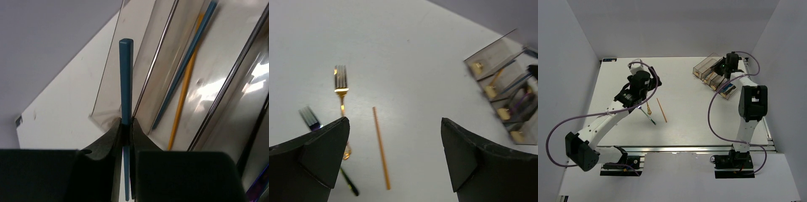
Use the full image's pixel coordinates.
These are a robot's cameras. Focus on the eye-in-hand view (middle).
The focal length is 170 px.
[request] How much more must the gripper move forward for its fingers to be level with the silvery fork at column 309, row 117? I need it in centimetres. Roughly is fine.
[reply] About 11 centimetres along the axis.
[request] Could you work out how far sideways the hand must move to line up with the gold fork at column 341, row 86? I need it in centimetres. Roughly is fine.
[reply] 13 centimetres to the left, more or less.
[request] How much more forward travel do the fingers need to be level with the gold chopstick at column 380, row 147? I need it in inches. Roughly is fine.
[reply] About 3 inches.
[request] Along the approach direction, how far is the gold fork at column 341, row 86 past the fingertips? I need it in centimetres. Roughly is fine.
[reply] 18 centimetres from the fingertips.
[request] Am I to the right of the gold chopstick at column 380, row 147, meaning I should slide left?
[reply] Yes.
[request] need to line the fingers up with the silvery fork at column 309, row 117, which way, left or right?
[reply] Left, as far as I can tell.
